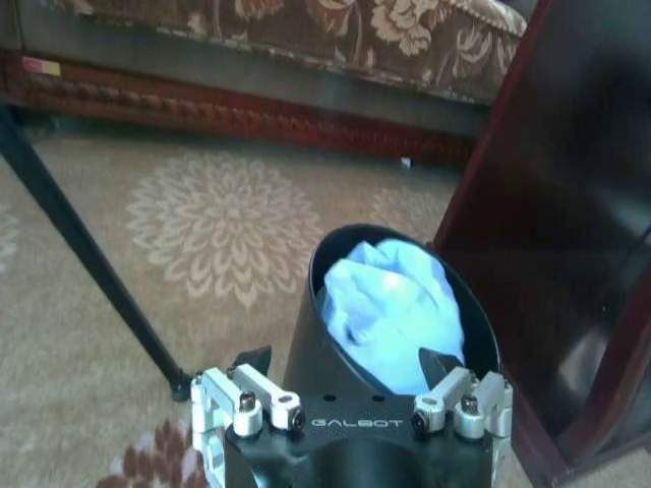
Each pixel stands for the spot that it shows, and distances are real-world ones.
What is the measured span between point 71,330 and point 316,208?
578 millimetres

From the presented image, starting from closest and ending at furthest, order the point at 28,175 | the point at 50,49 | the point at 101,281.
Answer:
the point at 28,175
the point at 101,281
the point at 50,49

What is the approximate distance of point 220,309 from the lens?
0.624 meters

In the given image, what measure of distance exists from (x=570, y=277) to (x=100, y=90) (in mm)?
1223

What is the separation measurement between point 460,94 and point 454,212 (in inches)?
13.78

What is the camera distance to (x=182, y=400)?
0.504m

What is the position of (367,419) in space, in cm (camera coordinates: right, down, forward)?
(1.4, 5.0, 12.7)

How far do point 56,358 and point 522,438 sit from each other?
775 mm

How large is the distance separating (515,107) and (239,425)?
723mm

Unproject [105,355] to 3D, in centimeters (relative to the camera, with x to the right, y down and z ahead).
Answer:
(-34.7, 12.5, 50.8)

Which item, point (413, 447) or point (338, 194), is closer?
point (413, 447)

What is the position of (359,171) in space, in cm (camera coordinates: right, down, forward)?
(10.0, -19.6, 113.9)

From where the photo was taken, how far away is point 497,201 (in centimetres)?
80.3

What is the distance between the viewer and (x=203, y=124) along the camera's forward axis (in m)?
0.829

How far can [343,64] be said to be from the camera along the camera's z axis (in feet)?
2.608

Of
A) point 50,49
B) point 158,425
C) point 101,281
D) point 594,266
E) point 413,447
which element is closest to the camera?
point 413,447

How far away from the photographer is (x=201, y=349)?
0.565 metres

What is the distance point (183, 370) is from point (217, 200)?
1.201 feet

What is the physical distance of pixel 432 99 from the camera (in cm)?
104.9

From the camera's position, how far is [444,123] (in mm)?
1119

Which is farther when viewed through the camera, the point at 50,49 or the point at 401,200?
the point at 401,200

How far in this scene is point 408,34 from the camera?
83.0cm

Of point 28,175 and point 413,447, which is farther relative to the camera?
point 28,175
